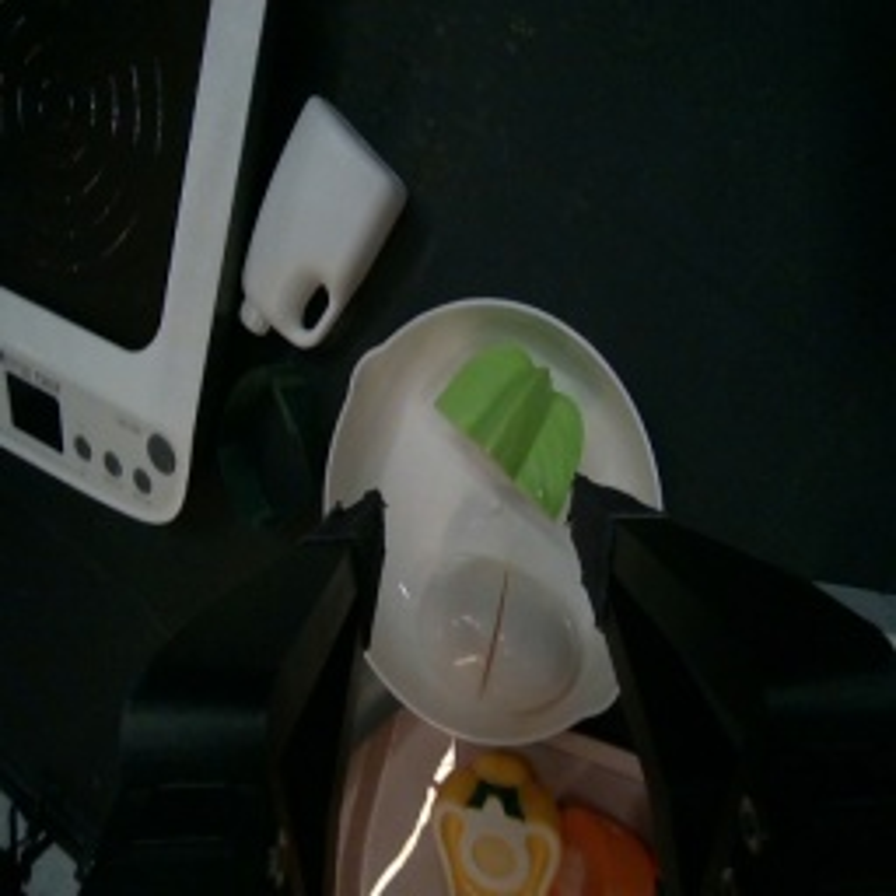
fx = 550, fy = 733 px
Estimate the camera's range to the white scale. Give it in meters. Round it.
0.21 m
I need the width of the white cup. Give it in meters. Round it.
0.04 m
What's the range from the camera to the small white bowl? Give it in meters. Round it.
0.21 m
